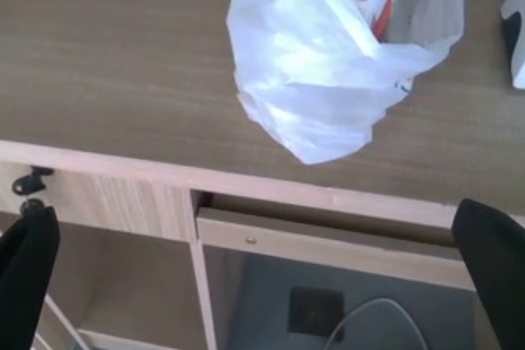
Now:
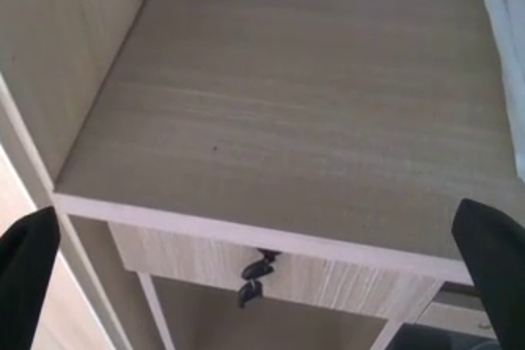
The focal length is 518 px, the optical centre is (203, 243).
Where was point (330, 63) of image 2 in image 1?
[110, 8]
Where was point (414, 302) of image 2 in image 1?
[181, 217]
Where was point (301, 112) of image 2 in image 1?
[70, 48]
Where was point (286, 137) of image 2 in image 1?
[51, 68]
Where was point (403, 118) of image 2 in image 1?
[159, 51]
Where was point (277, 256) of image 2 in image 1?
[52, 174]
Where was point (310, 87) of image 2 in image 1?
[85, 27]
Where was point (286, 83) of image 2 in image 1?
[65, 25]
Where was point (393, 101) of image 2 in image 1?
[156, 38]
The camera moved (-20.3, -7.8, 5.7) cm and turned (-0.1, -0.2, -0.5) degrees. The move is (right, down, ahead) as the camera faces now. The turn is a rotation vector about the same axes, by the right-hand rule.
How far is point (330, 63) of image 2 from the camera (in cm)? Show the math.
Same point in image 1: (110, 8)
Lens distortion: small
Without the rotation = (110, 8) rotated by (0.1, 0.2, 0.5) degrees = (114, 6)
Disparity in x = 114 - 330 = -216 px
Pixels from centre = 114 - 203 = -89 px
Depth = (focal length * move right - pixels from centre * move ahead) / disparity = (518 * (-20.3) - (-89) * 5.7) / (-216) = (-10515.4 - (-507.3)) / (-216) = -10008.1 / (-216) = 46.3 cm
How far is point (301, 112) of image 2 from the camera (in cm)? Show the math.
Same point in image 1: (70, 48)
Lens distortion: small
Without the rotation = (70, 48) rotated by (0.1, 0.2, 0.5) degrees = (74, 46)
Disparity in x = 74 - 301 = -227 px
Pixels from centre = 74 - 203 = -129 px
Depth = (focal length * move right - pixels from centre * move ahead) / disparity = (518 * (-20.3) - (-129) * 5.7) / (-227) = (-10515.4 - (-735.3)) / (-227) = -9780.1 / (-227) = 43.1 cm
